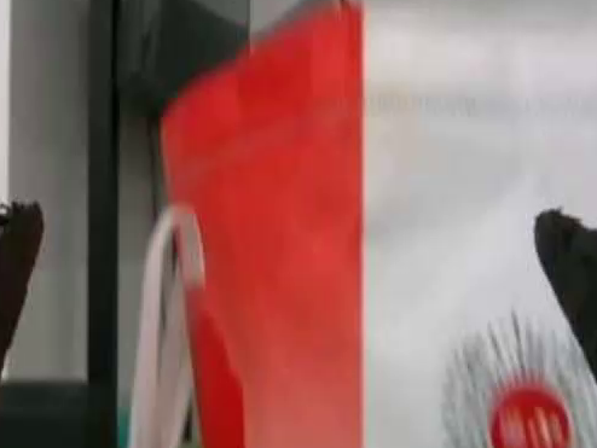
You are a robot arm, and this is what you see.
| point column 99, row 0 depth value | 924 millimetres |
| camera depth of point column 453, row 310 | 195 millimetres |
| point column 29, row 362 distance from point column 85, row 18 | 490 millimetres |
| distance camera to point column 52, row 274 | 972 millimetres |
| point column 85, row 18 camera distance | 1068 millimetres |
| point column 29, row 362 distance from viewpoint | 902 millimetres |
